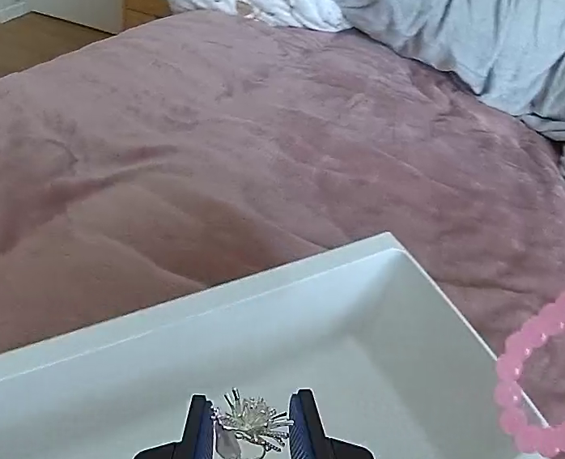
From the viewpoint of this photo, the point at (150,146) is 49.0 cm away.
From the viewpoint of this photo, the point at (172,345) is 25.9 cm away.
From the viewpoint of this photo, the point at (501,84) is 78.1 cm away.
